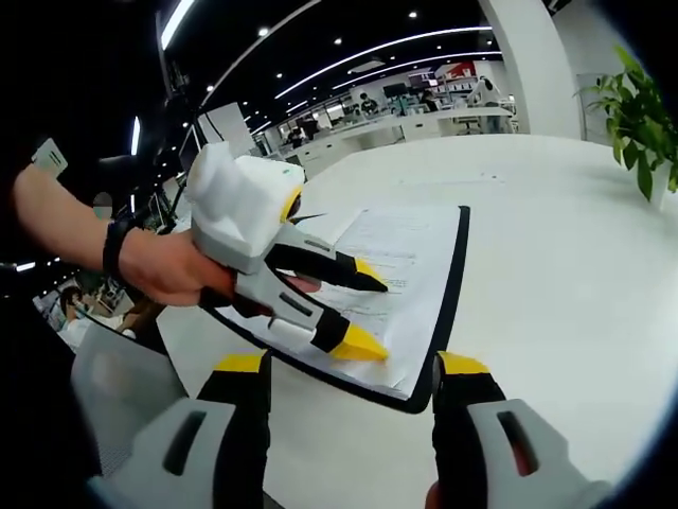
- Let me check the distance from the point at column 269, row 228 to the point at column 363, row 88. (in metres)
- 6.378 metres
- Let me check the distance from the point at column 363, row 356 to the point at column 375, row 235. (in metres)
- 0.208 metres
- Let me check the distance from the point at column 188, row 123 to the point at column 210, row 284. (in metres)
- 5.507 metres
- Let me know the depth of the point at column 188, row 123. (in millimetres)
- 3285 millimetres
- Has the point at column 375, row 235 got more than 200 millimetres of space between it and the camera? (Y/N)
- Y
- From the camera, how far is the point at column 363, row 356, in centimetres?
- 16.7 centimetres
